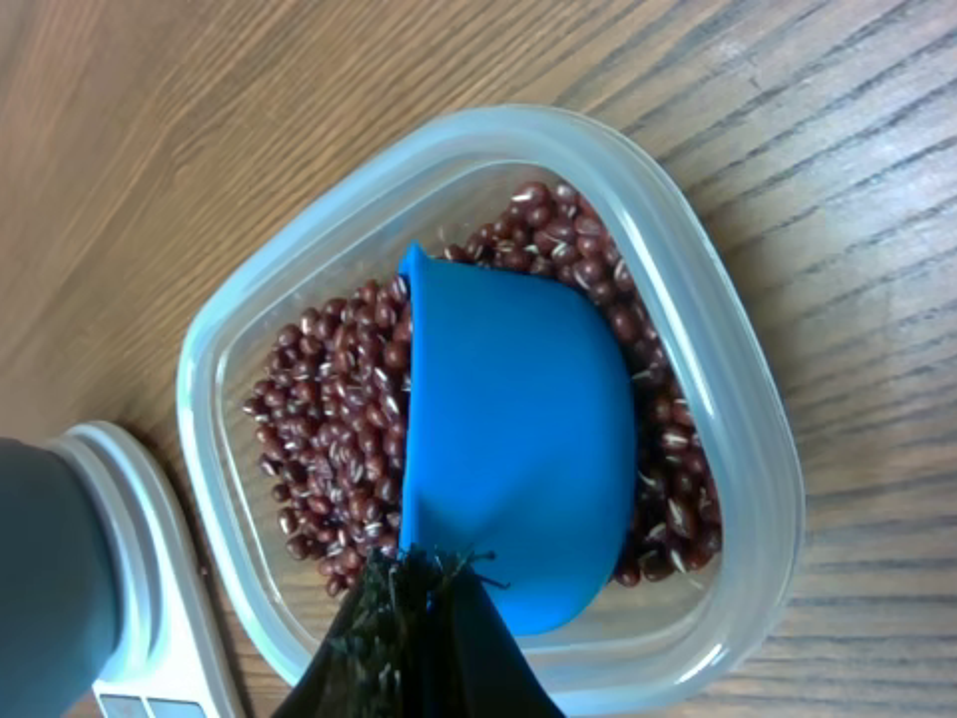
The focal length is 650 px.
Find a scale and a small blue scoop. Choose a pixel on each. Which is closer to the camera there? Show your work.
Scale: pixel (166, 679), depth ≈ 34.6 cm
Small blue scoop: pixel (519, 419), depth ≈ 11.7 cm
Depths: 11.7 < 34.6
Closer: small blue scoop
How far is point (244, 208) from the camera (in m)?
0.28
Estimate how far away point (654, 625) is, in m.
0.12
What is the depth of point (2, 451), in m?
0.32
